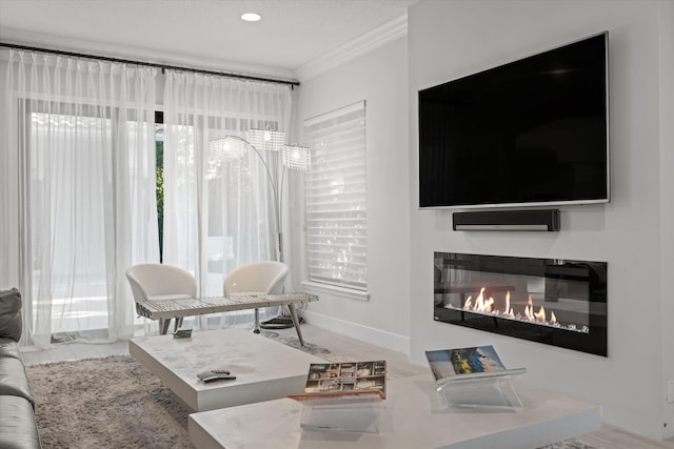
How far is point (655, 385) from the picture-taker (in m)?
2.72

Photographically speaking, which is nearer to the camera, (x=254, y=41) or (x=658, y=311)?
(x=658, y=311)

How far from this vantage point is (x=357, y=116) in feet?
17.4

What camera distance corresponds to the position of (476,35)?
12.3 feet

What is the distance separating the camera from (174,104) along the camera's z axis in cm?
564

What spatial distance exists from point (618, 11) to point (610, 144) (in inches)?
26.0

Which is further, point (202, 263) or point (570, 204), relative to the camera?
point (202, 263)

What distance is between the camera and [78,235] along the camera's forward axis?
512 cm

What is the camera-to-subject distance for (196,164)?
5734 mm

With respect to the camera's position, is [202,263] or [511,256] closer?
[511,256]

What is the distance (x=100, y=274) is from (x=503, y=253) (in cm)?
357

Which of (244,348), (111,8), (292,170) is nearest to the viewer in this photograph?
(244,348)

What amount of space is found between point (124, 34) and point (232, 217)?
1973mm

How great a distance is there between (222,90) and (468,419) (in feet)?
16.0

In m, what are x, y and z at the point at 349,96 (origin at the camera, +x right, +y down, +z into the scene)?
(0.11, -1.21, 5.44)

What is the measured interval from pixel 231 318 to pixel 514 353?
3.23m

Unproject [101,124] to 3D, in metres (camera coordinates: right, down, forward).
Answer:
(-2.14, -0.91, 5.26)

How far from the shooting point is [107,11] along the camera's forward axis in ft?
14.6

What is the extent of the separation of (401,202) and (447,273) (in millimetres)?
926

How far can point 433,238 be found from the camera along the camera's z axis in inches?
162

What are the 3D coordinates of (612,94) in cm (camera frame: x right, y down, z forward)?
(137, -65, 287)

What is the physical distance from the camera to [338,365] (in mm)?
1930

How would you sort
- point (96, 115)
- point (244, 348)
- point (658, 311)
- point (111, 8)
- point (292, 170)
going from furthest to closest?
point (292, 170)
point (96, 115)
point (111, 8)
point (244, 348)
point (658, 311)
